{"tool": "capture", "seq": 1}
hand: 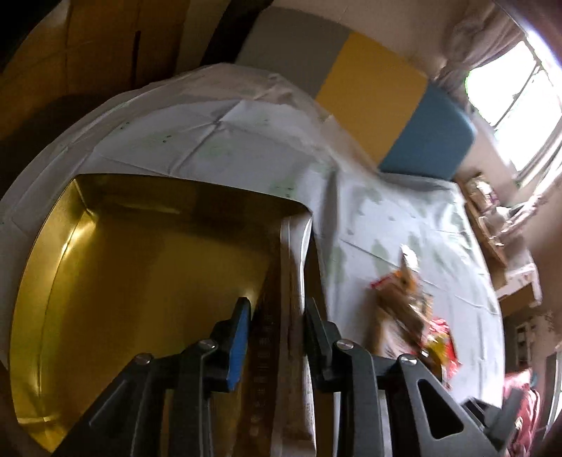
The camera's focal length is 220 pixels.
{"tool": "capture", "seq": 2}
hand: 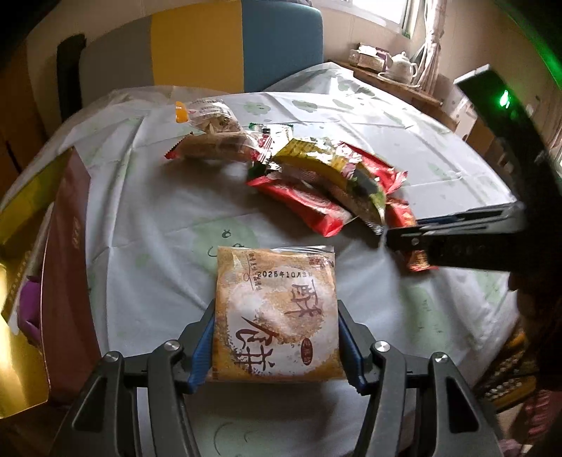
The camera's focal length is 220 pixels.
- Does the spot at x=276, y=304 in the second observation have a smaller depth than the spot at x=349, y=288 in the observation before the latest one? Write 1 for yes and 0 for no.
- 1
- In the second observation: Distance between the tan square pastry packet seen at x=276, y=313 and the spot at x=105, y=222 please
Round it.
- 18 cm.
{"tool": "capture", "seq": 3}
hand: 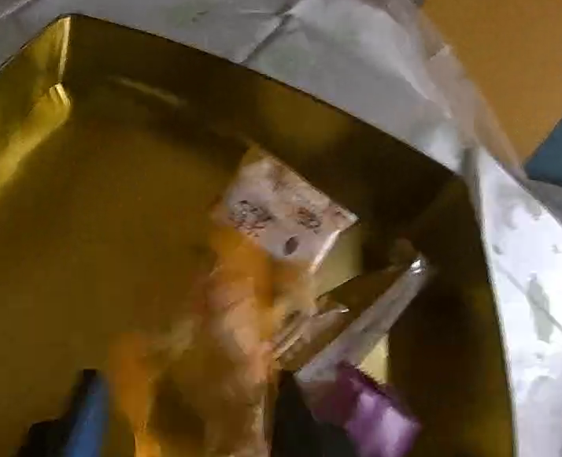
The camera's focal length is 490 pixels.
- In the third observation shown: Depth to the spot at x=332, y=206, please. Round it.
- 27 cm.
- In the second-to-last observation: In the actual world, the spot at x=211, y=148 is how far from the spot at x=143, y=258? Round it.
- 12 cm.
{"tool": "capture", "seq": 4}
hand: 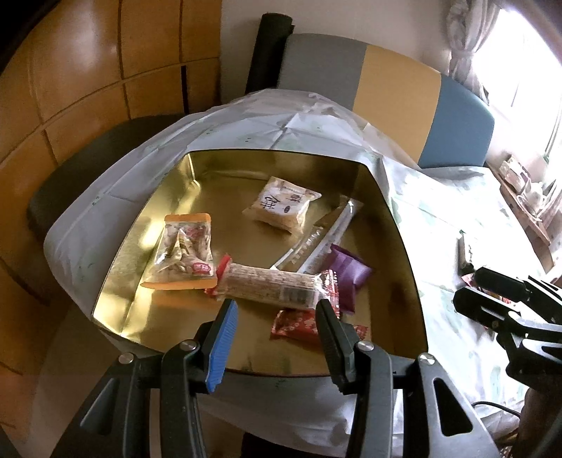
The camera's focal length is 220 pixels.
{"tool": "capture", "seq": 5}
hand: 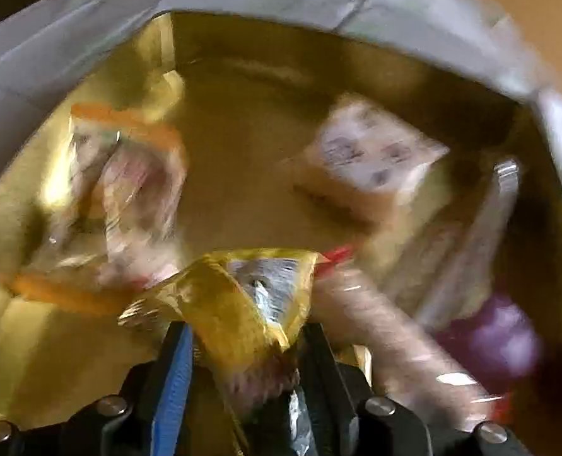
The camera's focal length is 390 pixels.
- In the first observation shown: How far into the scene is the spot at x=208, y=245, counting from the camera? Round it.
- 22 cm.
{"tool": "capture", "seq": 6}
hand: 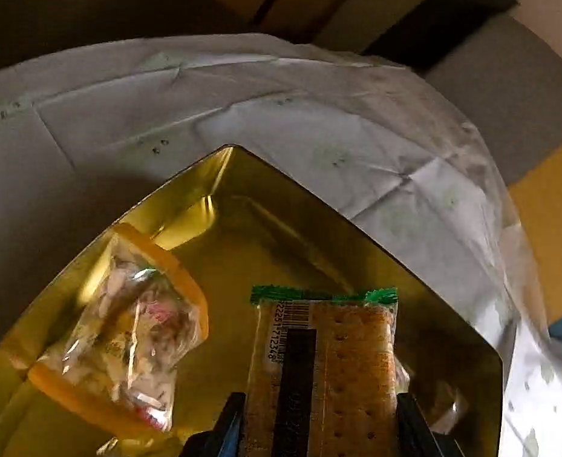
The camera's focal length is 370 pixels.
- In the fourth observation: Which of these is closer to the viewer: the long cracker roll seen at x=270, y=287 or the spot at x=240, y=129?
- The long cracker roll seen at x=270, y=287.
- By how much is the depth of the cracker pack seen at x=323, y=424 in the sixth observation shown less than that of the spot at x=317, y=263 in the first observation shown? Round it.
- 10 cm.
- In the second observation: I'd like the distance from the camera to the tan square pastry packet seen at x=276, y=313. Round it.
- 10 cm.
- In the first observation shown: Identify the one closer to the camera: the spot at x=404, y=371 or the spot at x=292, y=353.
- The spot at x=404, y=371.
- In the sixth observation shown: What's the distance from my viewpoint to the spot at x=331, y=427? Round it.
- 9 cm.
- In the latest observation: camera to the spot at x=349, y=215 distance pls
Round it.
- 35 cm.
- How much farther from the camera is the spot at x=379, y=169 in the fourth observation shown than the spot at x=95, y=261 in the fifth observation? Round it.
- 24 cm.
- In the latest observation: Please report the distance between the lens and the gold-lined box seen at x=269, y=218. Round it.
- 28 cm.
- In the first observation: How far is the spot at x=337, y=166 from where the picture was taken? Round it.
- 40 cm.
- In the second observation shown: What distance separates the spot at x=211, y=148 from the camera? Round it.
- 19 cm.
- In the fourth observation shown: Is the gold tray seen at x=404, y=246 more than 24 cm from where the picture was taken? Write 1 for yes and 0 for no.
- 0
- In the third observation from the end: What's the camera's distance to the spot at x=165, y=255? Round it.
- 20 cm.
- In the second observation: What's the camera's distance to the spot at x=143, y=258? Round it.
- 14 cm.
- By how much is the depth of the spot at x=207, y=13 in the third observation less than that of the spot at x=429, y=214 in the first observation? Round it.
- 30 cm.
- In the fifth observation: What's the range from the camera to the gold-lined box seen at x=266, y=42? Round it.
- 24 cm.
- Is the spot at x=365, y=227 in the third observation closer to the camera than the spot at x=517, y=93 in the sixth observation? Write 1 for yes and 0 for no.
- 1
